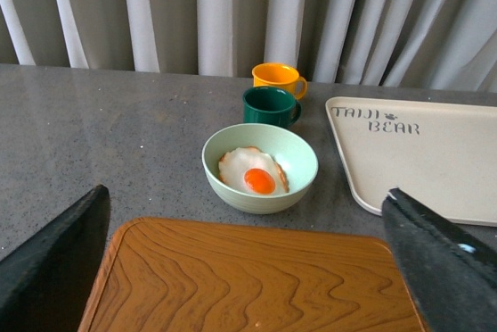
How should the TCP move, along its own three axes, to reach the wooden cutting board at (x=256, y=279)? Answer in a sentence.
In the end effector's own frame, reaching the wooden cutting board at (x=256, y=279) takes a move of 1.3 inches right, 8.3 inches down and 5.0 inches forward.
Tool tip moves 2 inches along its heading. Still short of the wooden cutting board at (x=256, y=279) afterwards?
yes
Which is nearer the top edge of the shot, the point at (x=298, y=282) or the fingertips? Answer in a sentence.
The fingertips are nearer the top of the shot than the point at (x=298, y=282).
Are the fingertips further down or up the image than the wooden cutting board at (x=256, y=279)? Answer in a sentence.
In the image, the fingertips appear further up.
